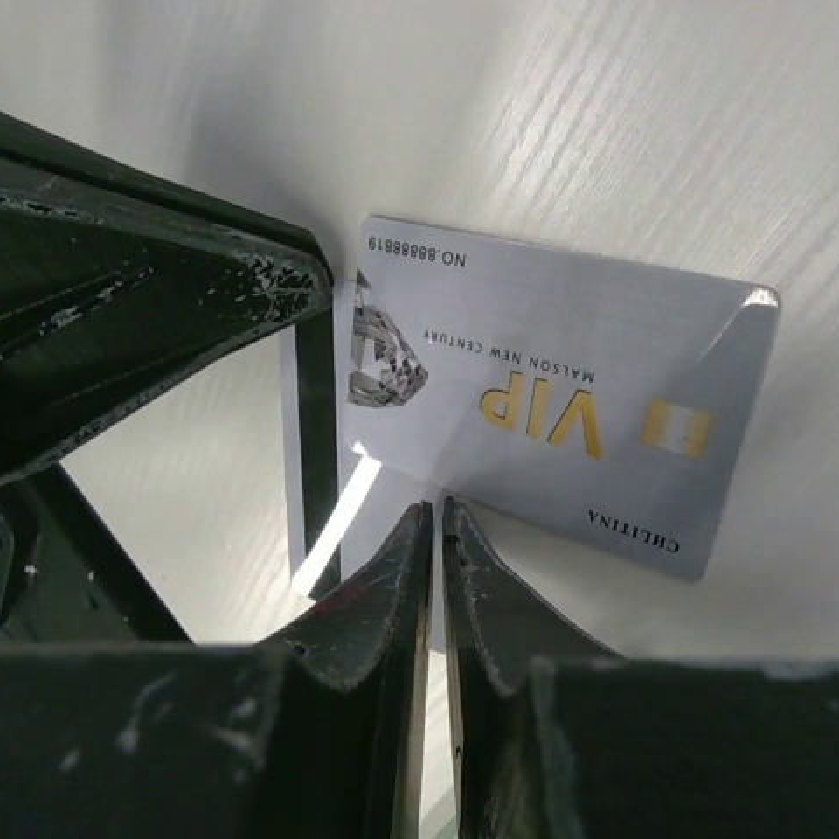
For the light-grey credit card, is its width over 40 millimeters?
Yes.

From where this photo was taken, how far away is the light-grey credit card? Tell me briefly.
Around 129 millimeters.

